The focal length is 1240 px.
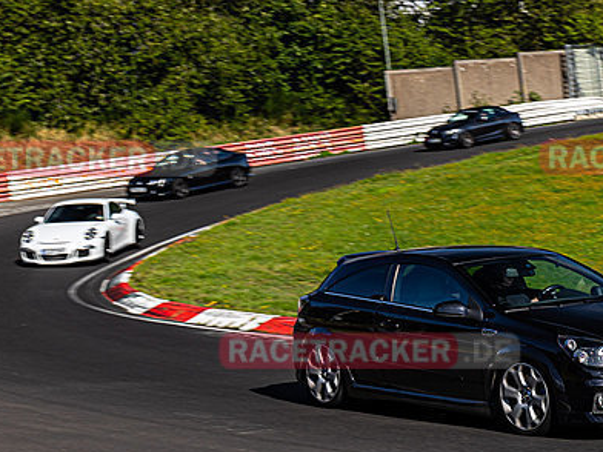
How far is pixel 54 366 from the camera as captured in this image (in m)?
15.1

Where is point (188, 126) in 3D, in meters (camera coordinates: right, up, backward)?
(-4.83, 4.25, -53.37)

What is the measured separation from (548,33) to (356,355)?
5715 cm

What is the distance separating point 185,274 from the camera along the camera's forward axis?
23079mm

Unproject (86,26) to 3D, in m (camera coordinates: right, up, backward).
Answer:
(-9.16, 8.52, -53.45)

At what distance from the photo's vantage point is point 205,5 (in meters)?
61.5

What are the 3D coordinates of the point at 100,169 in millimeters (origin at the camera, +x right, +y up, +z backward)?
(-6706, 1886, -41949)

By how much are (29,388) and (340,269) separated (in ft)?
12.8

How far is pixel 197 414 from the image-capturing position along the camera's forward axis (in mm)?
11652

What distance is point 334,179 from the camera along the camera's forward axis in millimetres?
36574

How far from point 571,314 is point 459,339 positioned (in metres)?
0.98

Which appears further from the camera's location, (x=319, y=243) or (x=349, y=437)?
(x=319, y=243)

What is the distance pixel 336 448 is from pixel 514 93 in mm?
48864

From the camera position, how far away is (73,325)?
1885 centimetres

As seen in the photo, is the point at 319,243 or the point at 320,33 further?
the point at 320,33

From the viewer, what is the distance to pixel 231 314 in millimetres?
18958

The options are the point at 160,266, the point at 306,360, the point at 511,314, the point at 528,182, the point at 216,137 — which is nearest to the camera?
the point at 511,314

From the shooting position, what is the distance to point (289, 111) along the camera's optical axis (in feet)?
178

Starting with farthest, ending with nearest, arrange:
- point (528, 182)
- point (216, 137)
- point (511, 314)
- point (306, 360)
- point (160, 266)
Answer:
point (216, 137), point (528, 182), point (160, 266), point (306, 360), point (511, 314)

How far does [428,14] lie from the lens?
67199 mm

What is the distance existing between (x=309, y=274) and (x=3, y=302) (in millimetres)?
5285

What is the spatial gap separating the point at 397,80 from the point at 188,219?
77.9ft

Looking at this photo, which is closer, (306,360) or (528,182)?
(306,360)
